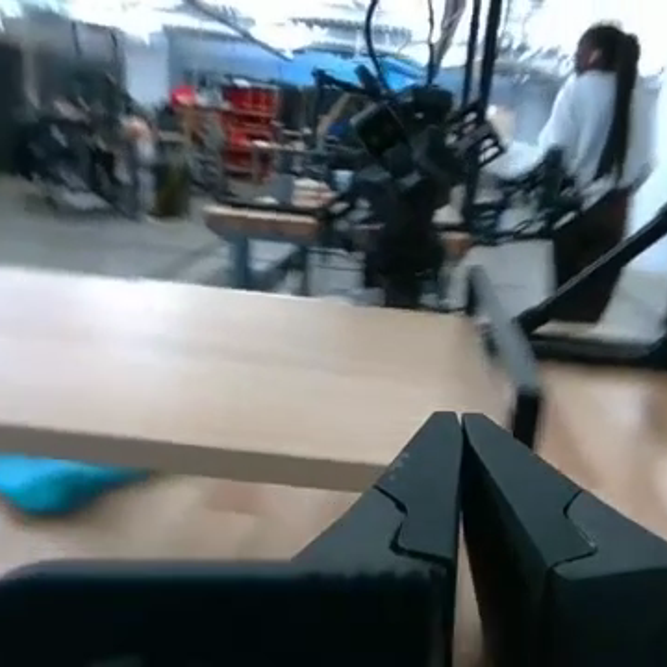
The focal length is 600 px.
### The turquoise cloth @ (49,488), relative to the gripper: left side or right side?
Left.

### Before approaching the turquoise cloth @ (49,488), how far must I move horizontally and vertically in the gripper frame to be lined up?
Left 24.8 centimeters / down 16.8 centimeters.

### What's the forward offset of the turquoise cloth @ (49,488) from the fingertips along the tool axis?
~23.3 centimeters.

